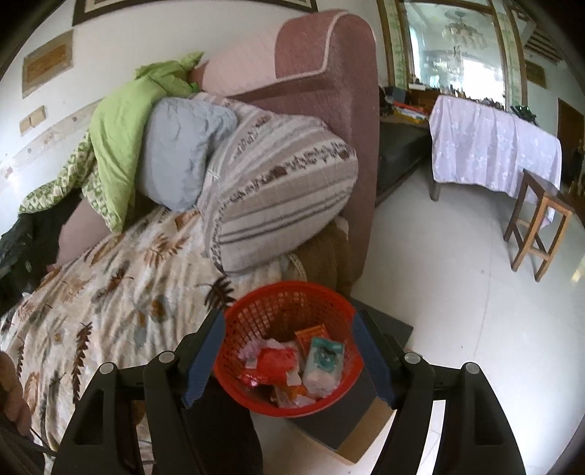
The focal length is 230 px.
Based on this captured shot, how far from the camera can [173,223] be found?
595 mm

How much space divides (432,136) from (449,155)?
0.549 ft

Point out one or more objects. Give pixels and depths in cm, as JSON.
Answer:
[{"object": "pink armrest", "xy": [329, 91], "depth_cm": 41.8}, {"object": "striped pillow", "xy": [278, 197], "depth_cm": 33.3}, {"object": "dark box", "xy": [340, 420], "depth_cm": 31.6}]

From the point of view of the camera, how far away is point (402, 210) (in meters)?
1.27

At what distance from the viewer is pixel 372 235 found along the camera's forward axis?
1.11 meters

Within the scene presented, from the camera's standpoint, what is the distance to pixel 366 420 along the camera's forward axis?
1.200 ft

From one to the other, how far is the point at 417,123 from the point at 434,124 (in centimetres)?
69.9

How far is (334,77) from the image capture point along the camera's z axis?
36.7cm

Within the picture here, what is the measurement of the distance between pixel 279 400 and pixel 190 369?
1.108ft

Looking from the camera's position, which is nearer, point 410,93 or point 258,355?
point 258,355

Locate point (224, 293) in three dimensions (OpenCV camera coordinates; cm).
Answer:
(-11.2, 7.3, 37.8)

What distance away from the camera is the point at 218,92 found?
1.989 feet

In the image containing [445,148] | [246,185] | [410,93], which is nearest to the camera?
[246,185]

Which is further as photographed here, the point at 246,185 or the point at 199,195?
the point at 199,195

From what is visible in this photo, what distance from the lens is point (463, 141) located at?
37.95 inches

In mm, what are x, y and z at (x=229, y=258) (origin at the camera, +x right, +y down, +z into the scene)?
(-96, 10, 360)

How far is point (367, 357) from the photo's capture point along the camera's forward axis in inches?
3.40

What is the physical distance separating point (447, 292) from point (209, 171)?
1.01 metres
